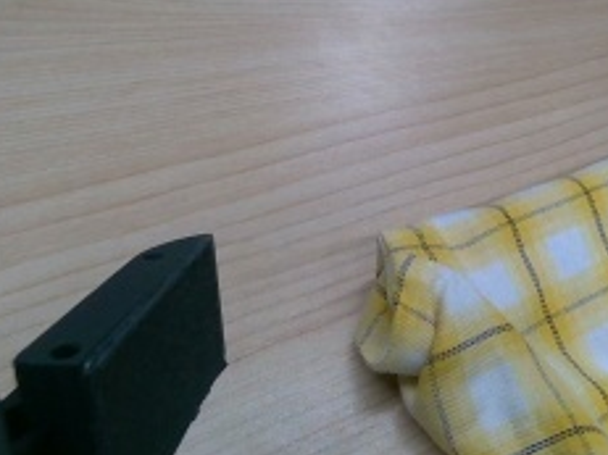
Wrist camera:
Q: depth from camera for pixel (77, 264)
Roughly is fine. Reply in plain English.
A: Looking through the camera, pixel (77, 264) is about 17 cm away.
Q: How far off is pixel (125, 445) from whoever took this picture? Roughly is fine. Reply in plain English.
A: From the look of it, pixel (125, 445) is 7 cm from the camera.
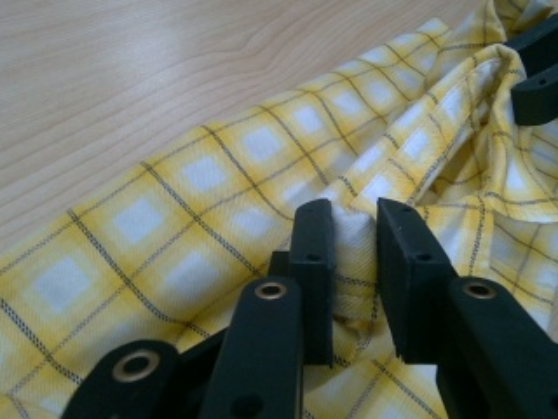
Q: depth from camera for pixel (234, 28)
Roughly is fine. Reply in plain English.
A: Looking through the camera, pixel (234, 28) is about 27 cm away.
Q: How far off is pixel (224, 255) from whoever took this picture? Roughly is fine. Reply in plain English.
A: From the look of it, pixel (224, 255) is 15 cm from the camera.
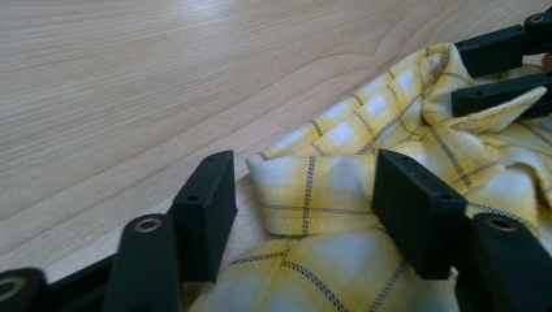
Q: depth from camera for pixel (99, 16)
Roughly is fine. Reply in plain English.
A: Looking through the camera, pixel (99, 16) is about 13 cm away.
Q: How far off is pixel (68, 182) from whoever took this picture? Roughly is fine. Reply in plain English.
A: From the look of it, pixel (68, 182) is 10 cm from the camera.
